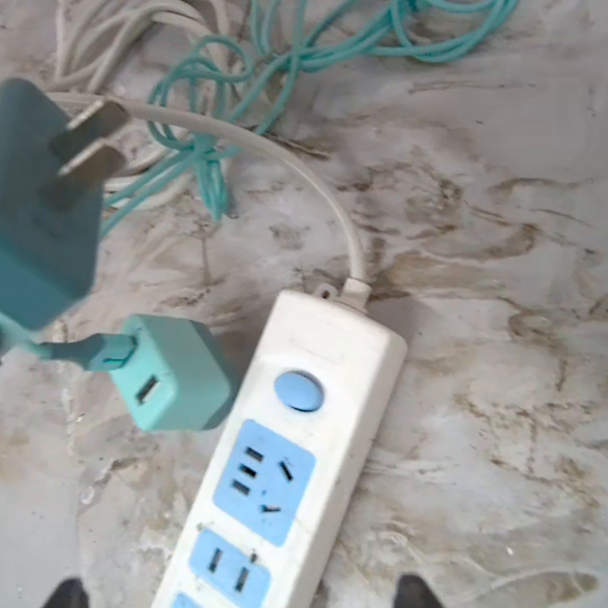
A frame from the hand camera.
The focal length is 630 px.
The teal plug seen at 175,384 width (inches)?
1.9 in
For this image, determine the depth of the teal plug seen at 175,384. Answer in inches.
8.6 in
